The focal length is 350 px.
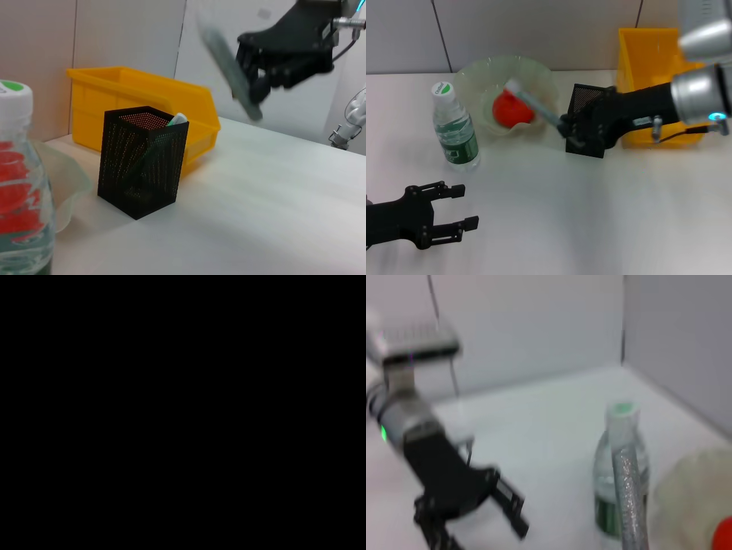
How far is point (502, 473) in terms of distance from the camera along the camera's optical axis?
53.8cm

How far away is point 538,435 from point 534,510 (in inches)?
6.79

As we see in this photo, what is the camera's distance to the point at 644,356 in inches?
29.83

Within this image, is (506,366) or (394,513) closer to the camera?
(394,513)

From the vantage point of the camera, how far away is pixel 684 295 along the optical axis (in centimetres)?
59.4

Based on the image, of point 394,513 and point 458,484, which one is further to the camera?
point 394,513

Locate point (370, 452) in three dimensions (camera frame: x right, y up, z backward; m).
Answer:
(-0.322, -0.069, -0.617)

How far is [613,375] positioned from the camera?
78.7 cm

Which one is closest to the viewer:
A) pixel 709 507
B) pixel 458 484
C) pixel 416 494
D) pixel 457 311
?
pixel 458 484

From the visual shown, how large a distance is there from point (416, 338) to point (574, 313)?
19.65 inches

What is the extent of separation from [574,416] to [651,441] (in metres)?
0.153

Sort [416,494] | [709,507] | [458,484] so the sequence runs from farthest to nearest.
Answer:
[416,494] > [709,507] > [458,484]

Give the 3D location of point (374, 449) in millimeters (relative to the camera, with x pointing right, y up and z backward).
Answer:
(-318, -64, -623)

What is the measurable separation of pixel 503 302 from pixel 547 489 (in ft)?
1.344

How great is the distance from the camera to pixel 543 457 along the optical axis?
56.4 cm

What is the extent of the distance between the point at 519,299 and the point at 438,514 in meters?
0.518

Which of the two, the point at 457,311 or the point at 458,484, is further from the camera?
the point at 457,311

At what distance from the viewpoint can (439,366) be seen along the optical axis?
2.438 feet

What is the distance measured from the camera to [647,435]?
59.1cm

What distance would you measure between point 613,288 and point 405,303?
1.403 ft

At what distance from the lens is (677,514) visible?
40.5 centimetres

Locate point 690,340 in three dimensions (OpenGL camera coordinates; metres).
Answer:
(0.239, 0.126, -0.604)

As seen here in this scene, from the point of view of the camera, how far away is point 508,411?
69.4 cm
